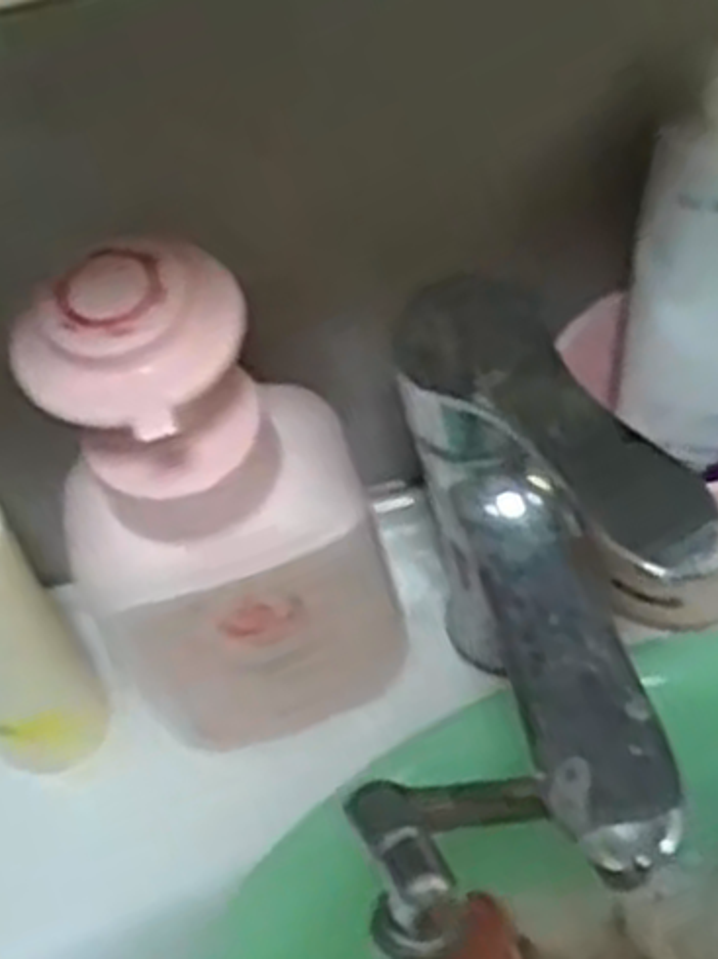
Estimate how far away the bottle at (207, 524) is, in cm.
47.0
